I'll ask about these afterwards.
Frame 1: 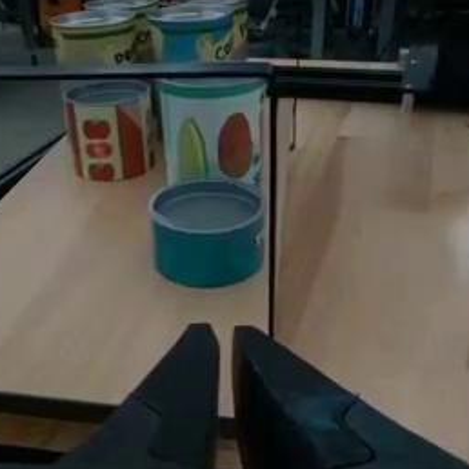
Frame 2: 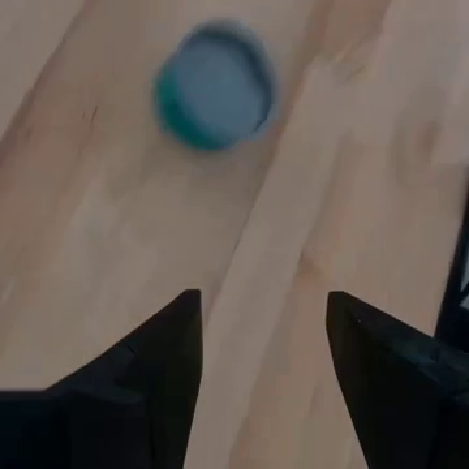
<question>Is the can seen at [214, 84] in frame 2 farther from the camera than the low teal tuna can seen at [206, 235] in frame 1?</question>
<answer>No.</answer>
